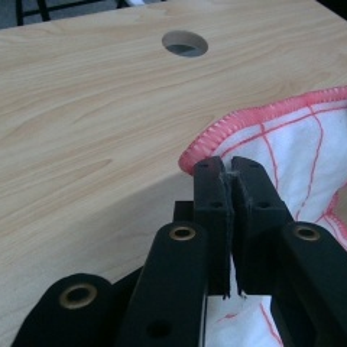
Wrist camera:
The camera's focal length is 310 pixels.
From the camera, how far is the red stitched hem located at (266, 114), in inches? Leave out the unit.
4.8
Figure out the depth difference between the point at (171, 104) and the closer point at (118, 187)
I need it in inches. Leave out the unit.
2.2
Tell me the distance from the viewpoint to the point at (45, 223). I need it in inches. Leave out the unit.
7.9
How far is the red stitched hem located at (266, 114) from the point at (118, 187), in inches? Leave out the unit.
5.1
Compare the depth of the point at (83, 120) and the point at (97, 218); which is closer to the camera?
point at (97, 218)
